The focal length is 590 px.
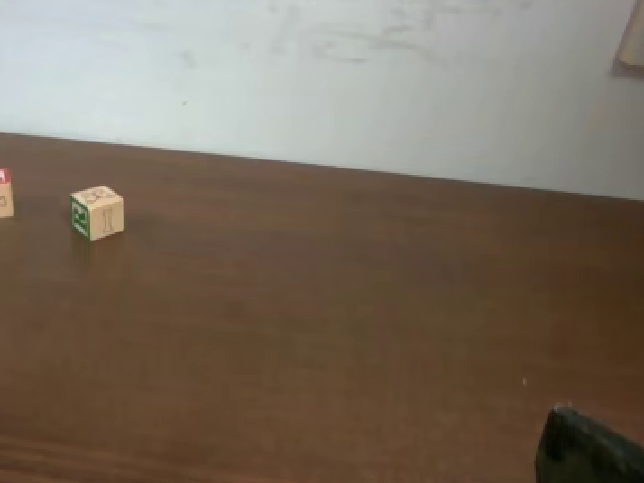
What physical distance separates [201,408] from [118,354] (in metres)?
0.065

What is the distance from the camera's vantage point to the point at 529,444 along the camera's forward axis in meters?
0.339

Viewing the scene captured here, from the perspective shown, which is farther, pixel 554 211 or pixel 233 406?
pixel 554 211

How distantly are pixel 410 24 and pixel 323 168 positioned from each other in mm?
167

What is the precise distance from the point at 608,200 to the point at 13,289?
1.939ft

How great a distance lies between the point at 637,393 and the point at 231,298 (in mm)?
265

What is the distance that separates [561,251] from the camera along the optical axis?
54.5 centimetres

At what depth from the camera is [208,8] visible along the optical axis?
1.782 feet

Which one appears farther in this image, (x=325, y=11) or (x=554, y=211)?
(x=554, y=211)

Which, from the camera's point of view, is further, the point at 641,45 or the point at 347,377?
the point at 641,45

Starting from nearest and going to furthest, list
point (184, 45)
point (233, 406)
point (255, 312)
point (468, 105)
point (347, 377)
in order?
1. point (233, 406)
2. point (347, 377)
3. point (255, 312)
4. point (184, 45)
5. point (468, 105)

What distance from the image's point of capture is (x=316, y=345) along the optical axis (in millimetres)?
380

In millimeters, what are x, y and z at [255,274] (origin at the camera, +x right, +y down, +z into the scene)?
(-51, 25, 438)

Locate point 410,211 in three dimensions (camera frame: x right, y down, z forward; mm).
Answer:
(82, -29, 569)

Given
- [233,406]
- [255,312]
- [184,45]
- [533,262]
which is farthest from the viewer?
[184,45]

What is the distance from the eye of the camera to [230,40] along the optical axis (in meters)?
0.561

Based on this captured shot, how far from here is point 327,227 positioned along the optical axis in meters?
0.516

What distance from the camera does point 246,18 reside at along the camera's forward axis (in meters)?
0.552

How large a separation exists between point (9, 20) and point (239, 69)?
232 mm

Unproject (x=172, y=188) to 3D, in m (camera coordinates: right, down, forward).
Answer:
(-0.141, -0.050, 0.537)

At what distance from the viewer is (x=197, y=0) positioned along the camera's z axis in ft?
1.770

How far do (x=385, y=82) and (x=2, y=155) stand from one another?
0.389 meters

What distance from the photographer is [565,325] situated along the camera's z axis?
0.447 metres
